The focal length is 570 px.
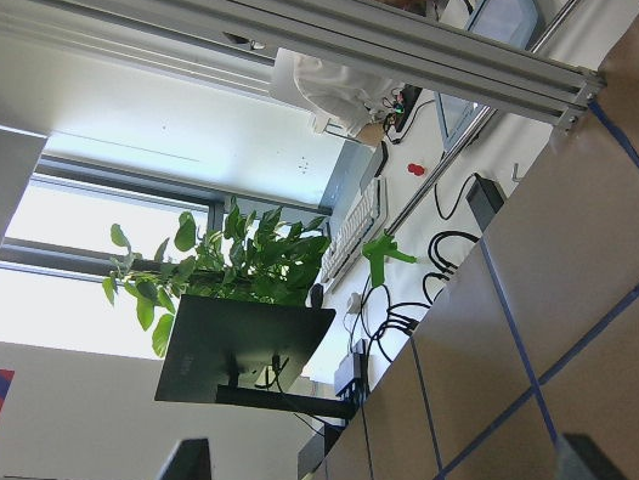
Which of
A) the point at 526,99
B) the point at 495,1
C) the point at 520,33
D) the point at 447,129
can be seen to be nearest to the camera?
the point at 526,99

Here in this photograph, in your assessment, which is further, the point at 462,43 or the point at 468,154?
the point at 468,154

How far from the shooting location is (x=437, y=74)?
574 mm

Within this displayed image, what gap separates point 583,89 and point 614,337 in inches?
10.30

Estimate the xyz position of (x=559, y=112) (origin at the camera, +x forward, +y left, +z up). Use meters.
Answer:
(0.616, -0.264, 0.141)

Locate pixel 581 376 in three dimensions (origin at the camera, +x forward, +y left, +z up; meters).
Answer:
(0.565, -0.266, -0.138)

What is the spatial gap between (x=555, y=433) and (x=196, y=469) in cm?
55.3

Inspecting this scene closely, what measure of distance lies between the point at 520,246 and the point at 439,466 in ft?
1.112

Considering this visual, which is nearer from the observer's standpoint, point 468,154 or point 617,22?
point 617,22

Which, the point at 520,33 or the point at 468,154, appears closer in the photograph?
the point at 520,33

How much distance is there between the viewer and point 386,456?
0.968 metres

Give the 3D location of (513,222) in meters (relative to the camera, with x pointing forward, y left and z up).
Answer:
(0.725, -0.251, 0.022)

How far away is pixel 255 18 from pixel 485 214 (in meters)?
0.503

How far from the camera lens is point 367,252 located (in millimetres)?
1121

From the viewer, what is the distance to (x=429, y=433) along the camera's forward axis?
839 millimetres

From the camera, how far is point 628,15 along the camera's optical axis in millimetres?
688

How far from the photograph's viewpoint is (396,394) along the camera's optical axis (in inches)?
38.29

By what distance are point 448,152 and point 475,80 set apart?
1.207 ft

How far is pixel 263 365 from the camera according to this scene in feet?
4.208

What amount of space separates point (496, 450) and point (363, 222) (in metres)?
0.786

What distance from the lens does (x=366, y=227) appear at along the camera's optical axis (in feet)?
4.597

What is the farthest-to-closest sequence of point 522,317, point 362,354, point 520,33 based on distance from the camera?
point 362,354
point 520,33
point 522,317

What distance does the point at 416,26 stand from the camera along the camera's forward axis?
0.542 metres
